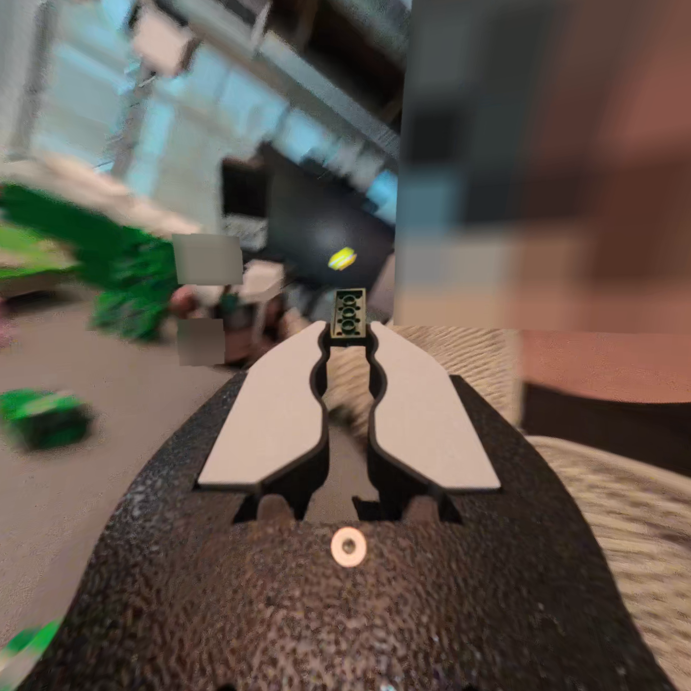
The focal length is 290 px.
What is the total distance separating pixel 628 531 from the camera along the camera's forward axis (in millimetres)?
172

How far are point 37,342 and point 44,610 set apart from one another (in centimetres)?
28.9

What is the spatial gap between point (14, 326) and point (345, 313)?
394 mm

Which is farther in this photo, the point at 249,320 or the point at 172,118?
the point at 172,118

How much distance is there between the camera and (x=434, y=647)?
0.04 meters

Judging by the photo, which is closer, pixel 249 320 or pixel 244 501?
pixel 244 501

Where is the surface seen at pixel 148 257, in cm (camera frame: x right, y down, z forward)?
(-26.8, -11.9, 39.4)

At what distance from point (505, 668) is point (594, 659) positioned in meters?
0.01

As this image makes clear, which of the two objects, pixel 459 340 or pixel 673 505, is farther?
pixel 459 340

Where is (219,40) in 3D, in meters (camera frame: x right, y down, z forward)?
(-1.397, -3.381, 3.210)

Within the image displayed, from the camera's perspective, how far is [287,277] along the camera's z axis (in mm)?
246

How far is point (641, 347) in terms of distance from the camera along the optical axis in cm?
21.7

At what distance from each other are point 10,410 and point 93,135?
4559mm

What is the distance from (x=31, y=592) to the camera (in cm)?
12.1

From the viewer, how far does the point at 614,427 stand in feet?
0.69

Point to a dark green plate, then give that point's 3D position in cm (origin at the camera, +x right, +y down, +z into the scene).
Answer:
(348, 312), at (0.1, -1.6, 13.7)

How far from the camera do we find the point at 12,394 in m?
0.20

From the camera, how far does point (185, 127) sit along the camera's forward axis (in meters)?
3.45
